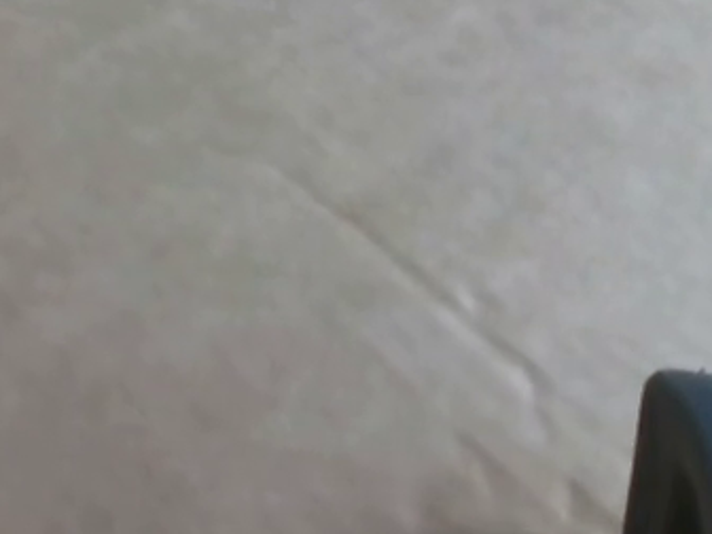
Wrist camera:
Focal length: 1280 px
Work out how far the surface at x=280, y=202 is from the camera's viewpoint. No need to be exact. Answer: roughly 14 cm
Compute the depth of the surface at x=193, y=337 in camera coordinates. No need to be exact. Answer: roughly 13 cm
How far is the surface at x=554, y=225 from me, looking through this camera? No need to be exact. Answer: roughly 15 cm
